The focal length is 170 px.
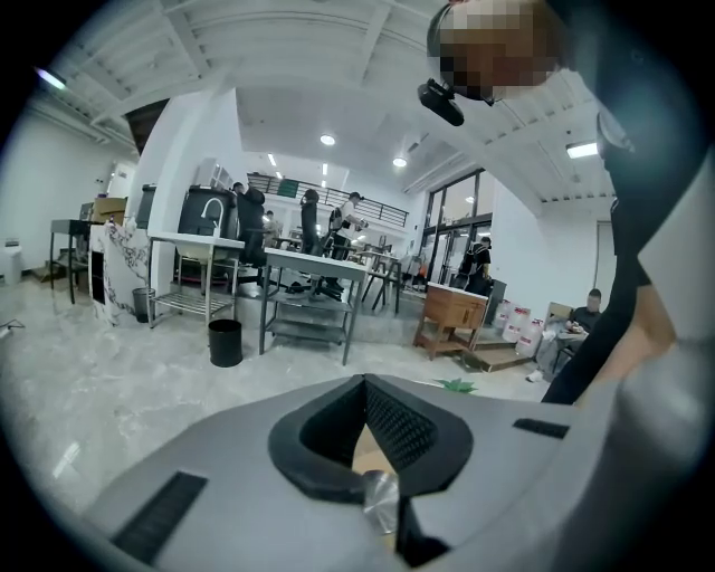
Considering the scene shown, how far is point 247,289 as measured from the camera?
158.5 centimetres

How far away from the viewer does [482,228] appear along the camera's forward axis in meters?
3.956

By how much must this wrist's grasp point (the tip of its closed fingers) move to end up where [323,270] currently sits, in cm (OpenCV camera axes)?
(-24.4, -16.5, 98.7)

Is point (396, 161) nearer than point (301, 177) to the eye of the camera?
Yes

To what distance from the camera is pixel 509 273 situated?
2.841 m

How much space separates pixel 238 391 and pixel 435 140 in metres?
6.706

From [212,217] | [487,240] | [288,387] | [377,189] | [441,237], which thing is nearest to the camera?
[288,387]

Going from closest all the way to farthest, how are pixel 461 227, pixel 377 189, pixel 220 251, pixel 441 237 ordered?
1. pixel 220 251
2. pixel 461 227
3. pixel 441 237
4. pixel 377 189

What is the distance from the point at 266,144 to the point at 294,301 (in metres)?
7.836

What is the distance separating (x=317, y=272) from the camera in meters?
1.094

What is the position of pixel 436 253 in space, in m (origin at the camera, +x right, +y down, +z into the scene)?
(2.753, -1.238, 5.635)

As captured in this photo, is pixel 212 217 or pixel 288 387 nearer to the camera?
pixel 288 387

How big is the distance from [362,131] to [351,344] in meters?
6.365

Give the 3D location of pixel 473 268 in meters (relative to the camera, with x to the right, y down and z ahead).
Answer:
(1.931, -0.322, 2.527)

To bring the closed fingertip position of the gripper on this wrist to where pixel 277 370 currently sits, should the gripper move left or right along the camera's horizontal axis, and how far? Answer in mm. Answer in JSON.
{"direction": "left", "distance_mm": 551}

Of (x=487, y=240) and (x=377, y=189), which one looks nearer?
(x=487, y=240)

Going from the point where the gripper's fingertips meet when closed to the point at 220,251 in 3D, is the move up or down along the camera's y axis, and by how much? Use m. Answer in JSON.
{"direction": "up", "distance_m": 0.326}

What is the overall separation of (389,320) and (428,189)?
6438 mm

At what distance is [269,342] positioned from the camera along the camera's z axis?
129.6cm

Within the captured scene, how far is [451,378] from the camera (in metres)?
1.293

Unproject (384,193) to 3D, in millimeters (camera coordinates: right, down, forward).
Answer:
(1050, -3825, 6289)

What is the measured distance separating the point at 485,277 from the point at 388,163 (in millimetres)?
5610

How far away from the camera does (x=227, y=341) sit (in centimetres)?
84.2

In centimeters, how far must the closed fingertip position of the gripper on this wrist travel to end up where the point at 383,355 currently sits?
156.8

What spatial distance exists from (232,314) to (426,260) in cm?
605.0

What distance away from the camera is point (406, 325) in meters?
1.848

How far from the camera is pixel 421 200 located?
606.2 centimetres
